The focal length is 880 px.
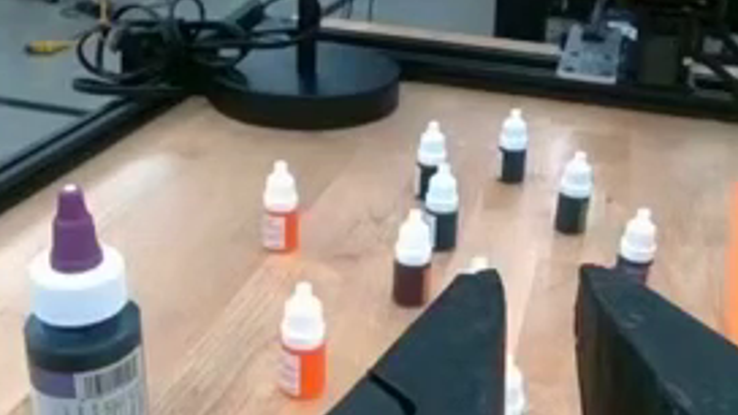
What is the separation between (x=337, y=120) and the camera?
65.8 centimetres

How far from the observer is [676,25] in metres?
0.703

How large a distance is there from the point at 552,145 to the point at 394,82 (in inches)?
5.35

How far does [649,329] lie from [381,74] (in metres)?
0.626

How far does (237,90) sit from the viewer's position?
2.169ft

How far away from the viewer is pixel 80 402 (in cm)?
28.0

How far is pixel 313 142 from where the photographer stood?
63.5cm

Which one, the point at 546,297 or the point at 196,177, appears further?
the point at 196,177

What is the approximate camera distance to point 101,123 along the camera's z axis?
61.4 cm

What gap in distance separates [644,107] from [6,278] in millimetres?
502

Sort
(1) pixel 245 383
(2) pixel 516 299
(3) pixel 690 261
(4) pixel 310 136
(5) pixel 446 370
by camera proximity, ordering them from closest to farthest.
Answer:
(5) pixel 446 370 < (1) pixel 245 383 < (2) pixel 516 299 < (3) pixel 690 261 < (4) pixel 310 136

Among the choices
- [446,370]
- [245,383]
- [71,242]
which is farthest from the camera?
[245,383]

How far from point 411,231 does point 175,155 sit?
239 millimetres

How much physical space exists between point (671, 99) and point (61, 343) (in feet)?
1.881

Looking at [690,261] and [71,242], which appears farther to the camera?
[690,261]

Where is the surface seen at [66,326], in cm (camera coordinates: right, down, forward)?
(-8.9, 3.5, 27.4)

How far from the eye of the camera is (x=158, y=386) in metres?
0.382

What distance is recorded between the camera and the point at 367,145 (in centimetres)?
63.2

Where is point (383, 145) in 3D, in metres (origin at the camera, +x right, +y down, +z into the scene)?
(0.012, -0.046, 0.634)

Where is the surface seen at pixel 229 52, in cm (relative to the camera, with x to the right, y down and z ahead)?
(-11.0, -12.4, 70.3)

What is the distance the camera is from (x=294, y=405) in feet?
1.219

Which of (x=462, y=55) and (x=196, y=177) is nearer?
(x=196, y=177)

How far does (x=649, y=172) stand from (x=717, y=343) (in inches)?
21.56
